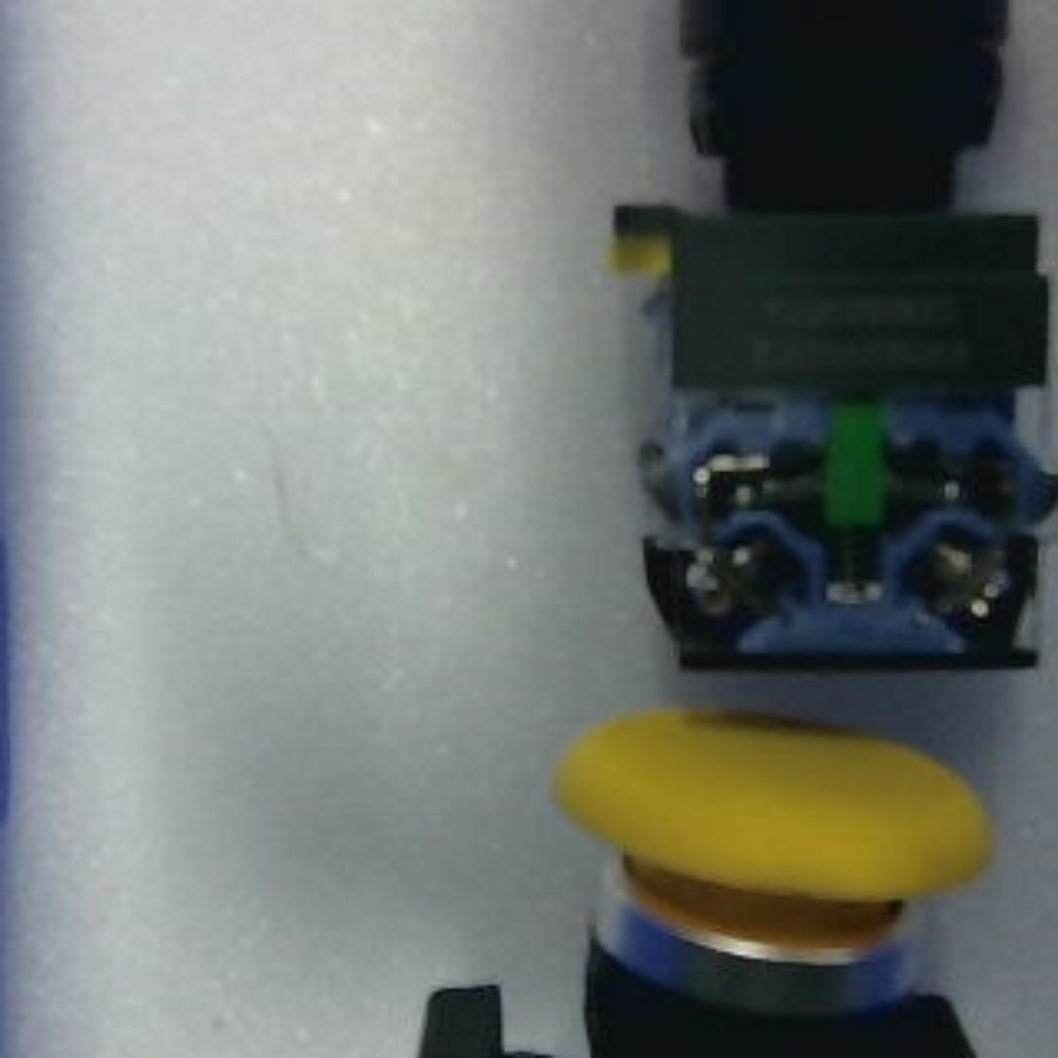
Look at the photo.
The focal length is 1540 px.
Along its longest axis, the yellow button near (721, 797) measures four centimetres.
